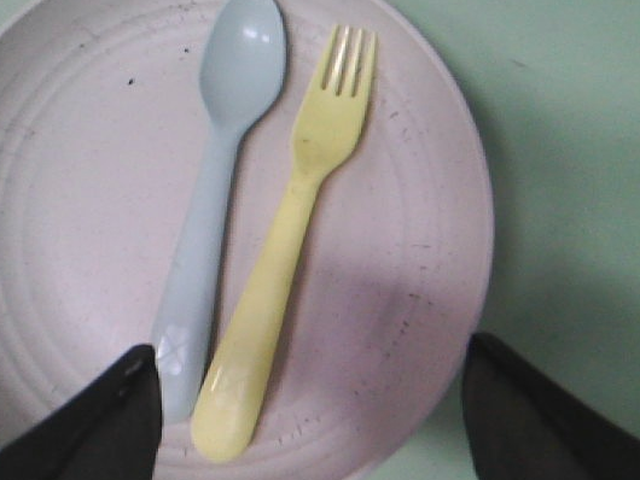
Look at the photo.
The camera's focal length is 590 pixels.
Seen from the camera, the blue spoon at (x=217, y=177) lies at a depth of 0.214 metres.
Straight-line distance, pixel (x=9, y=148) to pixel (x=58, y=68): 0.035 metres.
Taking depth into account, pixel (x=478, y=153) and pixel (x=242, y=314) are 0.097 metres apart.
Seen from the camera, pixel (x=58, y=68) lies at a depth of 0.221 metres.
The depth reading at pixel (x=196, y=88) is 0.224 metres.
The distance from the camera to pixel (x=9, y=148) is 0.216 metres.
